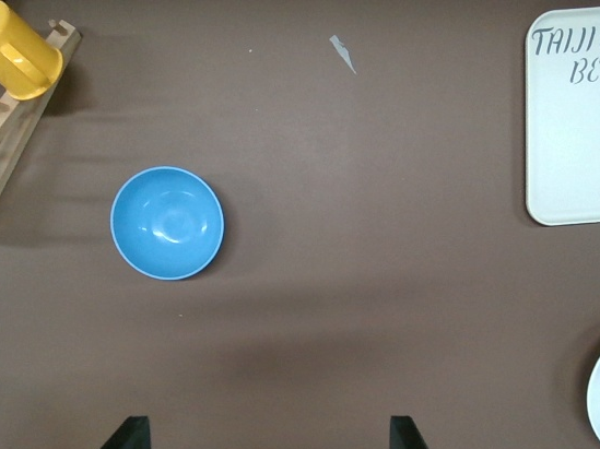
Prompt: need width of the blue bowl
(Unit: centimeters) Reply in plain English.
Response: Probably around 13.2 cm.

